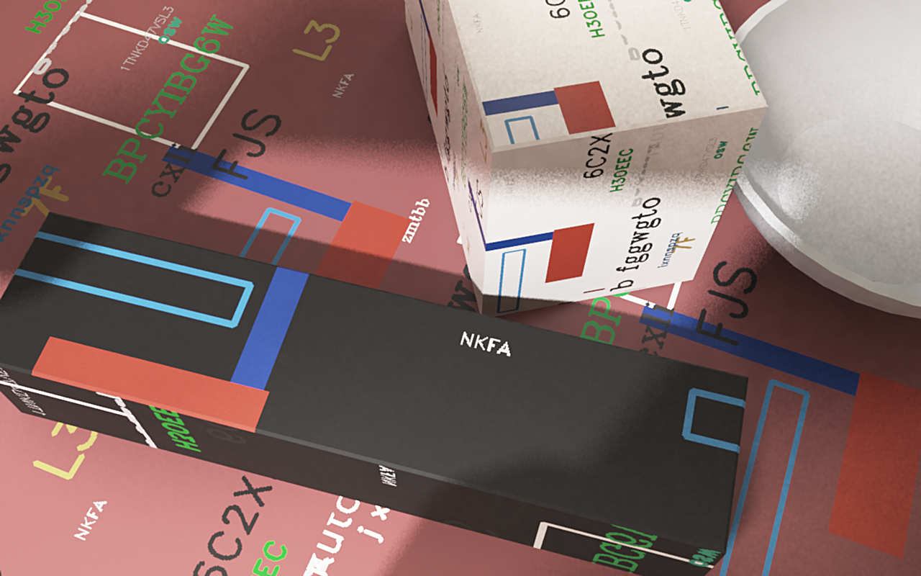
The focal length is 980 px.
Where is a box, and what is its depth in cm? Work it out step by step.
Pixel: (376, 397)
Edges: (346, 497), (394, 293)
Size in pixels = sqrt((394 - 346)**2 + (497 - 293)**2) = 210 px
Actual size ~ 5.5 cm
Distance from the camera = focal length * actual size / size in pixels = 980 * 5.5 / 210 = 25.7 cm
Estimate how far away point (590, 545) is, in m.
0.240
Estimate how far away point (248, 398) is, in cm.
23.5
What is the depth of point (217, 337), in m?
0.243
